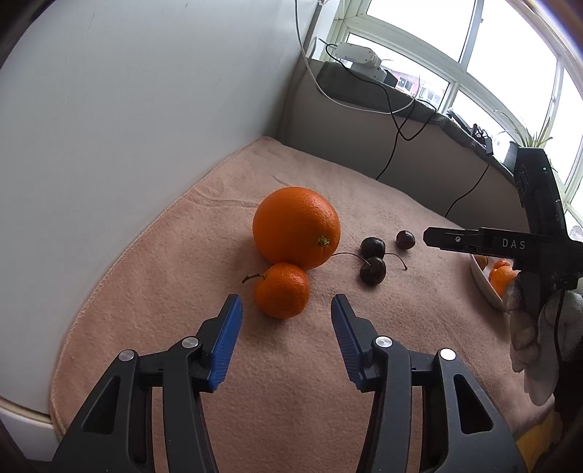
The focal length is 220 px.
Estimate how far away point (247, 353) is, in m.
0.12
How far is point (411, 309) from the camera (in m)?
0.18
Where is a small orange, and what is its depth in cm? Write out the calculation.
Pixel: (282, 291)
Edge pixels: (256, 302), (308, 280)
Span in pixels = sqrt((308 - 256)^2 + (302 - 280)^2) = 56 px
Actual span: about 3.6 cm
Distance = focal length * actual span / span in pixels = 220 * 3.6 / 56 = 14.1 cm
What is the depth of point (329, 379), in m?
0.12
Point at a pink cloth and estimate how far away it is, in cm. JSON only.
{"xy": [288, 409], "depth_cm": 9.9}
